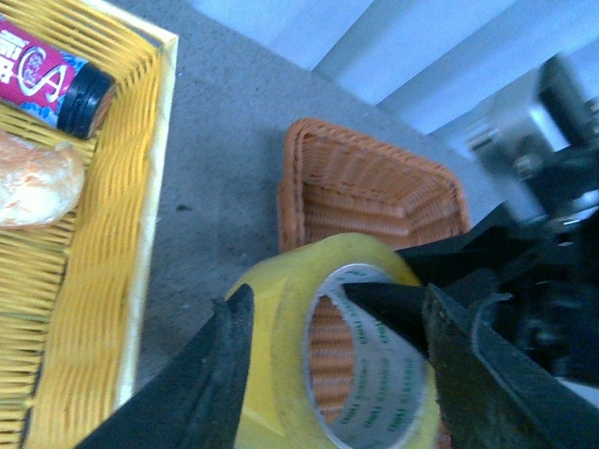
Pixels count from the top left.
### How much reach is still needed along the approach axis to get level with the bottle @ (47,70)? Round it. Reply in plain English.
Moving straight along its axis, the tool tip reaches the level of the bottle @ (47,70) after 0.16 meters.

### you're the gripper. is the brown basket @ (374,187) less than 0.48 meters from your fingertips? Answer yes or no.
Yes.

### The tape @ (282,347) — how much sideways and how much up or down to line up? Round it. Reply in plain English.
The alignment correction needed for the tape @ (282,347) in the gripper's own frame is 0.02 meters left and 0.03 meters down.

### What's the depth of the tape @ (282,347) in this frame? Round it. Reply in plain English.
The estimated depth of the tape @ (282,347) from the camera is 0.13 meters.

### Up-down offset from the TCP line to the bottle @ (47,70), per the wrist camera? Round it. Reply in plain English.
In the gripper frame, the vertical correction needed to align with the bottle @ (47,70) is 0.04 meters up.

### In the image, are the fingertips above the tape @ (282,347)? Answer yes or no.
Yes.

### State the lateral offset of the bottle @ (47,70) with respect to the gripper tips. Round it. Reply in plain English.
The left-right offset of the bottle @ (47,70) with respect to the end effector is 0.16 meters left.

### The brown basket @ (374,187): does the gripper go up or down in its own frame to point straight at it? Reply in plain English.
For pointing at the brown basket @ (374,187), the required vertical shift in the gripper frame is down.

